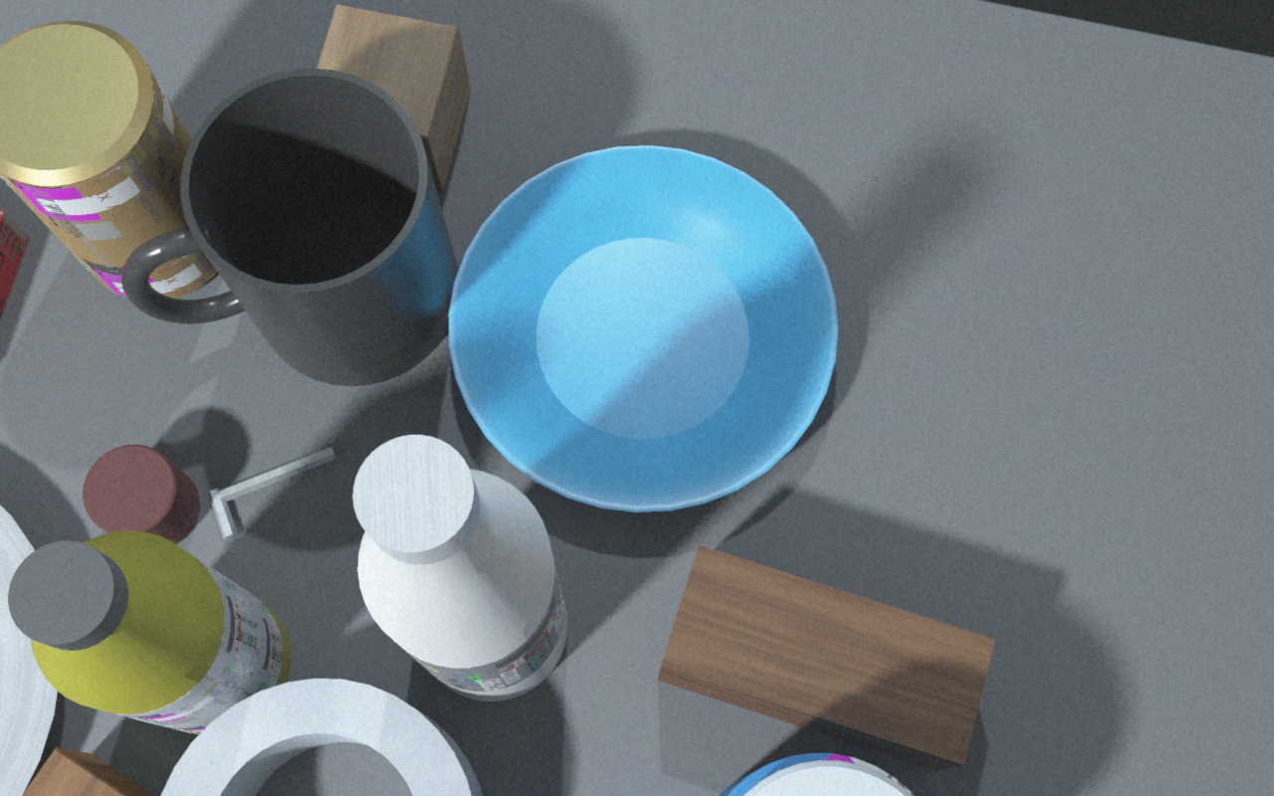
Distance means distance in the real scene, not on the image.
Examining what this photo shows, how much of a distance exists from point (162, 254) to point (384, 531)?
22.0 cm

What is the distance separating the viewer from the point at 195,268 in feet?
1.974

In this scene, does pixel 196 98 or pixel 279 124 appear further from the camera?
pixel 196 98

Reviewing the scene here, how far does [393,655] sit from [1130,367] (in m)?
0.330

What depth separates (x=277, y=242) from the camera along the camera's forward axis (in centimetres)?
62.3

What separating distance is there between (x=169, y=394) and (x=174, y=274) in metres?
0.051

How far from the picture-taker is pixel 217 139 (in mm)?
534

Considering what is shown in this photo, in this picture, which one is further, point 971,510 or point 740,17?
point 740,17

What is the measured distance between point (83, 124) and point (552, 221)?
194 mm

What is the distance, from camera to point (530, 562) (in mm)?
433

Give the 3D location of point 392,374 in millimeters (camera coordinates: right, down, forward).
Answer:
(-103, -10, 606)

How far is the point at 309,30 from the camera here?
0.658 metres

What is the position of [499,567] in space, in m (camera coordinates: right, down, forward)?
(-0.040, 0.049, 0.414)

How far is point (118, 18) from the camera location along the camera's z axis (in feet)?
2.162

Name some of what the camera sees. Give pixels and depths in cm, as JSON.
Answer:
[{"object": "can", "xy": [96, 149], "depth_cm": 50.5}, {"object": "block", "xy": [827, 661], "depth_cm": 52.8}]

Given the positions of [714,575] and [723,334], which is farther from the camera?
[723,334]

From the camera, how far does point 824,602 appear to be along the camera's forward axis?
534 mm

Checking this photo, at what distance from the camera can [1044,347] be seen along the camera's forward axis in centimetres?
61.6
